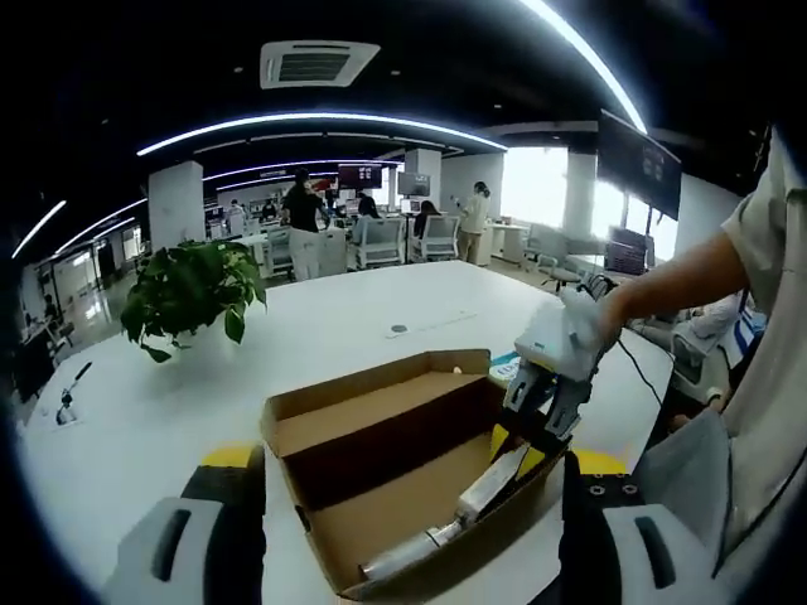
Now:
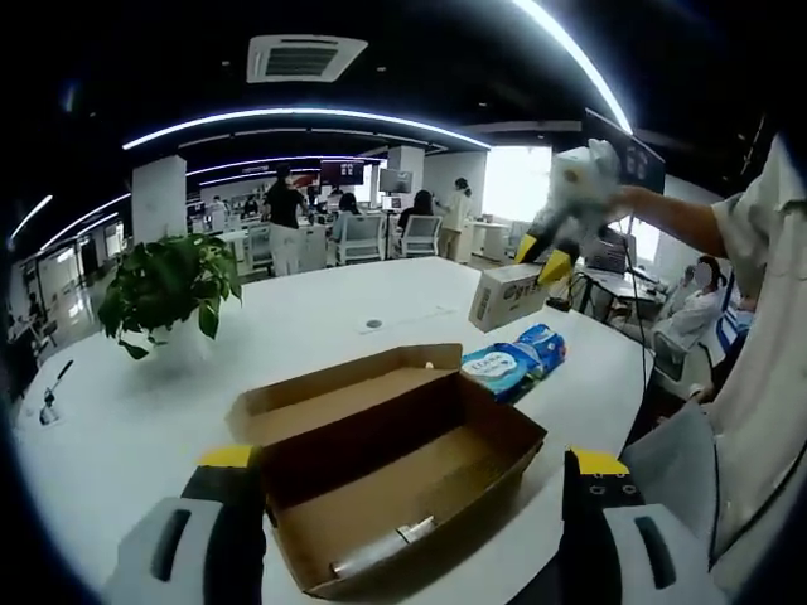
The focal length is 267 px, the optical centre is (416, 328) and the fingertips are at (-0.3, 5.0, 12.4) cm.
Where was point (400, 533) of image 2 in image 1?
[430, 535]
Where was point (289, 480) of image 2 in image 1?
[319, 484]
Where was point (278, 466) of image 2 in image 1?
[307, 471]
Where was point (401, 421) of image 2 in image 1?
[431, 426]
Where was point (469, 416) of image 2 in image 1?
[498, 421]
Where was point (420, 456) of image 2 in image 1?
[448, 461]
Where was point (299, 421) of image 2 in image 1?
[328, 426]
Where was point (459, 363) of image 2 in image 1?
[487, 368]
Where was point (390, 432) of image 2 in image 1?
[420, 437]
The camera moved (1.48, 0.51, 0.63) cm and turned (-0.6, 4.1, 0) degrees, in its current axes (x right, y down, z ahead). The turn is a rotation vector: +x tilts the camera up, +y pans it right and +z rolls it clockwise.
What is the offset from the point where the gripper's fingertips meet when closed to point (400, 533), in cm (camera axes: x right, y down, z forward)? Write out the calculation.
In image 1: (430, 535)
Lens distortion: too large to triangulate
Depth by eye ≈ 20.6 cm
Right of the camera ≈ -1.5 cm
Down from the camera ≈ 20.2 cm
From the fingertips = (right, down, depth) - fingertips = (-1.5, 20.2, 20.6) - (-0.3, 5.0, 12.4) = (-1.2, 15.2, 8.2) cm
Is that point where the fingertips would close? no
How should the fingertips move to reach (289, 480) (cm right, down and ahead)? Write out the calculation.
In image 1: (319, 484)
Lens distortion: too large to triangulate
Depth by eye ≈ 24.4 cm
Right of the camera ≈ -14.6 cm
Down from the camera ≈ 17.4 cm
From the fingertips = (right, down, depth) - fingertips = (-14.6, 17.4, 24.4) - (-0.3, 5.0, 12.4) = (-14.3, 12.4, 12.0) cm
Is that point where the fingertips would close? no
